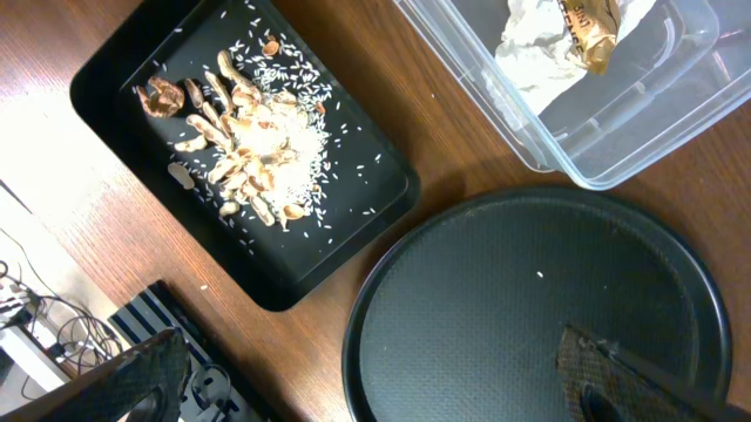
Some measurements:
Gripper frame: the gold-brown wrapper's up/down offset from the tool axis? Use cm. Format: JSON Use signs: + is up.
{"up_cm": 7.0}
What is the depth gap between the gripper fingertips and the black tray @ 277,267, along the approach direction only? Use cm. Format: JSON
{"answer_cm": 24.6}
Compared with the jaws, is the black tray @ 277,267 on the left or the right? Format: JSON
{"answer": "left"}
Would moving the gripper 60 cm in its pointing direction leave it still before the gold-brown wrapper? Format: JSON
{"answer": false}
